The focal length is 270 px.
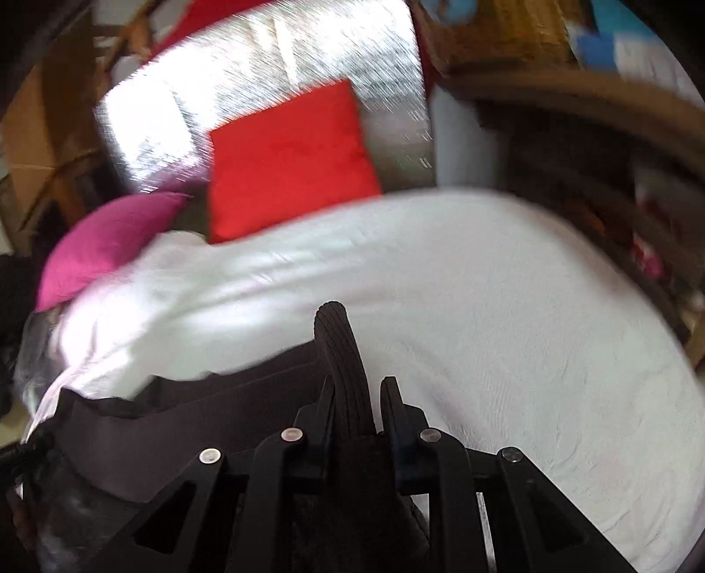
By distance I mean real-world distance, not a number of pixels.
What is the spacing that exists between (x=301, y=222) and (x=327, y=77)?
1.495ft

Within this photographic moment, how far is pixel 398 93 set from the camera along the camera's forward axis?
532mm

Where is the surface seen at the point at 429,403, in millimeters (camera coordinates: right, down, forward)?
(51, 65, 174)

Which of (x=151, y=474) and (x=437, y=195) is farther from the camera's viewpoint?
(x=437, y=195)

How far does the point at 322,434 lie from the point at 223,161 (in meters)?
0.695

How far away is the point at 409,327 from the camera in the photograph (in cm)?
22.6

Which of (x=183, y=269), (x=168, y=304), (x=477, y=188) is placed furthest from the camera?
(x=477, y=188)

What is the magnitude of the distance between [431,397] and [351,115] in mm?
616

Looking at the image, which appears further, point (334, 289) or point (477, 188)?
point (477, 188)

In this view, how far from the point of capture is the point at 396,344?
0.708 feet

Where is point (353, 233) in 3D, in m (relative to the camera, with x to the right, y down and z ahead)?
(-0.005, -0.106, 0.371)

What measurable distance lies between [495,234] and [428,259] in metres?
0.107

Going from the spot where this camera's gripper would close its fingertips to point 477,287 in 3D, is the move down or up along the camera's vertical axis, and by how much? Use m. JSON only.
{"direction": "up", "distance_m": 0.057}

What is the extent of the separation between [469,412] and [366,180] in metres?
0.497

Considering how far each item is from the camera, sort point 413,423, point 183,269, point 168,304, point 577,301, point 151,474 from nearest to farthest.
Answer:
point 413,423 < point 151,474 < point 577,301 < point 168,304 < point 183,269

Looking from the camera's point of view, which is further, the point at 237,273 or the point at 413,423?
the point at 237,273

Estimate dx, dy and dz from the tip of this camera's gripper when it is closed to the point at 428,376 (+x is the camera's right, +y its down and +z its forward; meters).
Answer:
(0.051, 0.013, 0.060)

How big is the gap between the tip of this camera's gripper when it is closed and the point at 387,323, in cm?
11.1

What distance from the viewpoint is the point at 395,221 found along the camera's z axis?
14.90 inches

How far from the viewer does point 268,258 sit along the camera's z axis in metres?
0.368

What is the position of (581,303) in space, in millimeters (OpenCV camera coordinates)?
(223, -6, 199)

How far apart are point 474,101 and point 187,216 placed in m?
0.872

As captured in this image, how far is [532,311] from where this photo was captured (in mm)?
208

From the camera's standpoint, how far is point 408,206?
16.15 inches

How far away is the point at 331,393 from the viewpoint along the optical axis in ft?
0.367

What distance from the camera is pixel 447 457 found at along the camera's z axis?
68 mm

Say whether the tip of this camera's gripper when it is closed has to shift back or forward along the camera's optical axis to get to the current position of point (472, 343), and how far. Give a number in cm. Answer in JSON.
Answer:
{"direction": "forward", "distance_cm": 7.2}
